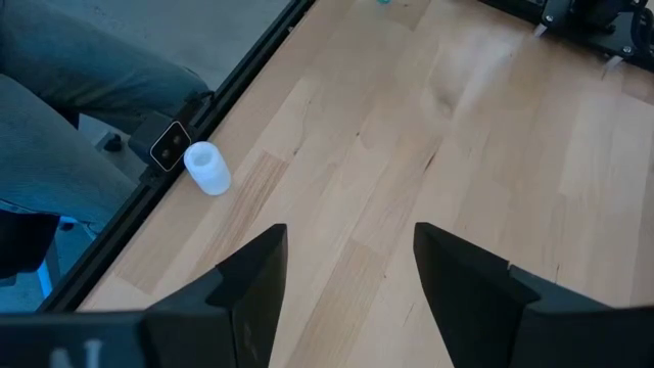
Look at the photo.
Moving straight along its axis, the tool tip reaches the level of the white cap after 200 mm.
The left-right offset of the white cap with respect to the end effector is 125 mm left.
